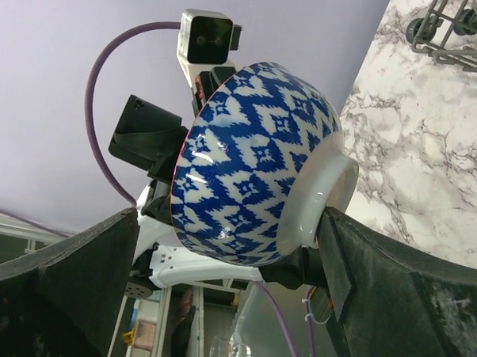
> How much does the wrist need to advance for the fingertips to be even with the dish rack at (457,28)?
Looks like 29.0 centimeters.
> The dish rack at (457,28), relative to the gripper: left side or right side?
Right, no doubt.
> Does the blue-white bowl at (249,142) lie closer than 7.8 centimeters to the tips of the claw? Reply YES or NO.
YES
